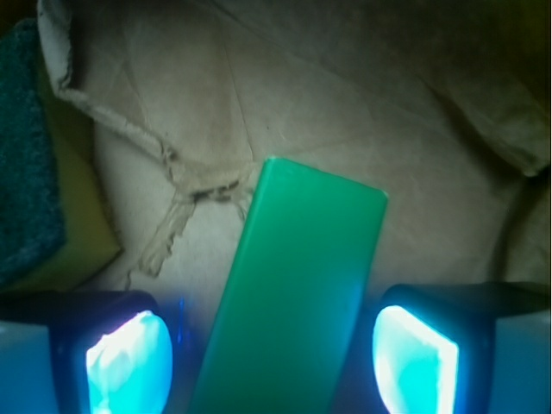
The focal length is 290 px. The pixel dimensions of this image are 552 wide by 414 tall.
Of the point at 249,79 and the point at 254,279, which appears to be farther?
the point at 249,79

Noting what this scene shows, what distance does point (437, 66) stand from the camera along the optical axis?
0.077 m

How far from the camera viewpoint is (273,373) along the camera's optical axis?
57mm

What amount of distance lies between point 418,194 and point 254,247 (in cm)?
5.3

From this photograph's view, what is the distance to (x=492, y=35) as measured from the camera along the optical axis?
64mm

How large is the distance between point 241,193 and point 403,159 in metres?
0.049

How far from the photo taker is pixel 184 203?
7.7cm

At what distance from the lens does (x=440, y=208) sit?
0.080m

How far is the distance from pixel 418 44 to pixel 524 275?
0.070m

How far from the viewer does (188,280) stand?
0.243ft

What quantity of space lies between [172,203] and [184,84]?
0.034 m

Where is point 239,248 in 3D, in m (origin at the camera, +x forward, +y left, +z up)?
(0.060, 0.005, -0.008)

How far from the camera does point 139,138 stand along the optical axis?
68 millimetres

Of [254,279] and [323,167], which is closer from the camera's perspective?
[254,279]

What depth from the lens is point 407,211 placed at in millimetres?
79

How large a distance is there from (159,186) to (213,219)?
1.7cm

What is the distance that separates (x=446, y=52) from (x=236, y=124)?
6.2 cm

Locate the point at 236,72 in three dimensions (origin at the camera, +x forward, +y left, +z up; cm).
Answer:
(8.4, 0.8, 4.2)

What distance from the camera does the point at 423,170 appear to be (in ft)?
0.269

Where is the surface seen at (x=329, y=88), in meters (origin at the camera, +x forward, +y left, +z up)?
(0.086, -0.020, 0.037)

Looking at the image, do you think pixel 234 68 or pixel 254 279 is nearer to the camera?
pixel 254 279
